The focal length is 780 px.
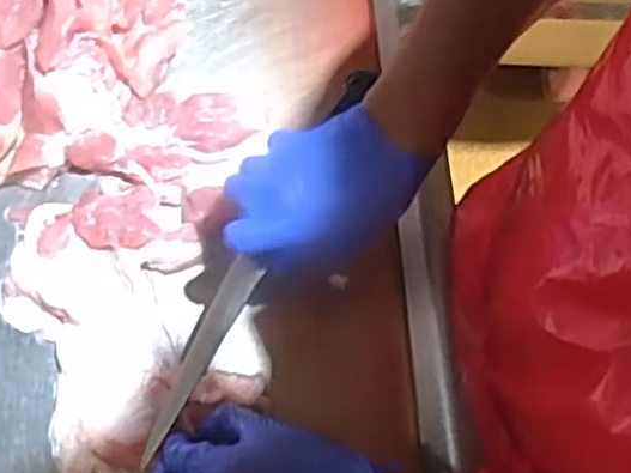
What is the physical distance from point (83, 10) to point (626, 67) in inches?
16.82

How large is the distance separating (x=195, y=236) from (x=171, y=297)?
0.05 m

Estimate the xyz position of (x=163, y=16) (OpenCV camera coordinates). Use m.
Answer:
(-0.126, -0.183, 0.631)

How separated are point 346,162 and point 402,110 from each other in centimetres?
4.6

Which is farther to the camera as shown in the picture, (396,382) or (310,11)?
(310,11)

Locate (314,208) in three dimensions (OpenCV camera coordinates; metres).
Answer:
(-0.001, -0.018, 0.492)

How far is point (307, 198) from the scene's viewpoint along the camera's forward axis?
493 millimetres

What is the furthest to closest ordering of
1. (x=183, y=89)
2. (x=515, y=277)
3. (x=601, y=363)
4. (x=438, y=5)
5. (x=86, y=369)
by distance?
(x=183, y=89)
(x=86, y=369)
(x=438, y=5)
(x=515, y=277)
(x=601, y=363)

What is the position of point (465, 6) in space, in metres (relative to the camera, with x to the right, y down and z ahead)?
(0.085, -0.131, 0.450)

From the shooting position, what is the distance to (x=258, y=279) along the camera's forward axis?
531 millimetres

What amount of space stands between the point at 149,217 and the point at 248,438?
0.629 ft

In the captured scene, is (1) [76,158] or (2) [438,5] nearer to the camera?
(2) [438,5]

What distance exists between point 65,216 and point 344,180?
0.23 meters

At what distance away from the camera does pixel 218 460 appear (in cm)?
46.3

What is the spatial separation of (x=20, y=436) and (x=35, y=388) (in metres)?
0.03

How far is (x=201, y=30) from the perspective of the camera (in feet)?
2.12

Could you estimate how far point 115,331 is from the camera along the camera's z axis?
22.21 inches

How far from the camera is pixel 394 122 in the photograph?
473mm

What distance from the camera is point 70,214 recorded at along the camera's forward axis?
22.48 inches

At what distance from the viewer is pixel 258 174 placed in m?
0.52

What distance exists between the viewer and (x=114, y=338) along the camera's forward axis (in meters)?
0.56

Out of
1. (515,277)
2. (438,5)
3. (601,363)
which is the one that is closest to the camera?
(601,363)

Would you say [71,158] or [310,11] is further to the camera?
[310,11]
